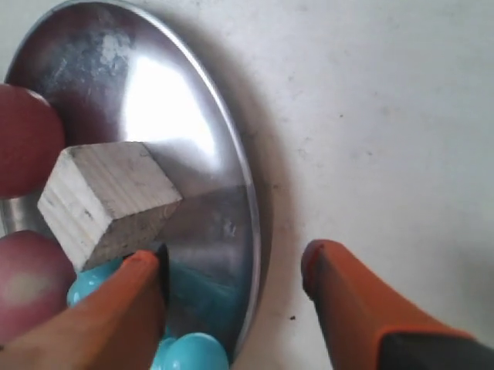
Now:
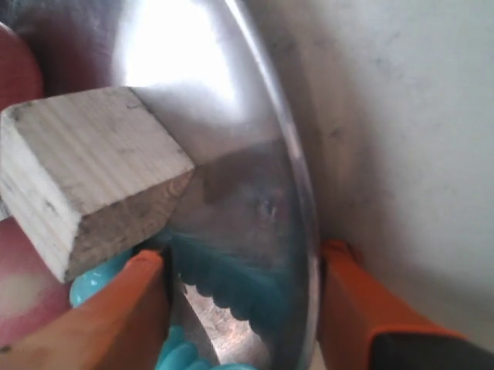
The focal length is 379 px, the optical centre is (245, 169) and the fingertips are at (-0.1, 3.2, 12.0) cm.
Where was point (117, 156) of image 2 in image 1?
[134, 186]
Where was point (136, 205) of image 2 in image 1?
[141, 220]
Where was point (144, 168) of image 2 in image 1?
[151, 196]
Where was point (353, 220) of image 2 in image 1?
[282, 238]
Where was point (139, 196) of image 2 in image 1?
[146, 213]
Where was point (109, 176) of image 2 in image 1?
[129, 198]
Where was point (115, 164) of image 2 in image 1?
[133, 191]
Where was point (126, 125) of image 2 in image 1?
[139, 167]
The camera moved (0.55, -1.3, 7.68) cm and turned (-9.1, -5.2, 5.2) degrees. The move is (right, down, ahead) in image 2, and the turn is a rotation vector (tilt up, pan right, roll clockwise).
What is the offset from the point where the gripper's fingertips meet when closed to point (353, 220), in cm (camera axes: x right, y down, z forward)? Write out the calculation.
In image 1: (282, 238)
Lens distortion: small
With the camera's turn undone = (282, 238) rotated by (9.1, 5.2, -5.2) degrees = (320, 172)
Shift in y = 172 - 220 = -48 px
Pixels from centre = 172 - 169 = 3 px
Depth = (focal length * move down - pixels from centre * move ahead) / shift = (379 * (-1.3) - 3 * 7.68) / (-48) = (-492.7 - 23.04) / (-48) = -515.74 / (-48) = 10.7 cm
Right of the camera = (x - centre x) * depth / focal length = (353 - 245) * 10.7 / 379 = 3.0 cm
Down from the camera = (y - centre y) * depth / focal length = (220 - 169) * 10.7 / 379 = 1.4 cm
From the fingertips = (right, down, depth) - fingertips = (3.0, 1.4, 10.7) - (-0.1, 3.2, 12.0) = (3.1, -1.8, -1.3) cm
Between the fingers? no
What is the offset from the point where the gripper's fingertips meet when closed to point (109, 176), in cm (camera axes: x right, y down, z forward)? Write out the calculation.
In image 1: (129, 198)
Lens distortion: small
With the camera's turn undone = (129, 198) rotated by (9.1, 5.2, -5.2) degrees = (166, 146)
Shift in x = 166 - 109 = 57 px
Pixels from centre = 166 - 245 = -79 px
Depth = (focal length * move right - pixels from centre * move ahead) / shift = (379 * 0.55 - (-79) * 7.68) / 57 = (208.45 - (-606.72)) / 57 = 815.17 / 57 = 14.3 cm
Right of the camera = (x - centre x) * depth / focal length = (109 - 245) * 14.3 / 379 = -5.1 cm
Down from the camera = (y - centre y) * depth / focal length = (176 - 169) * 14.3 / 379 = 0.3 cm
From the fingertips = (right, down, depth) - fingertips = (-5.1, 0.3, 14.3) - (-0.1, 3.2, 12.0) = (-5.0, -2.9, 2.3) cm
Between the fingers? no
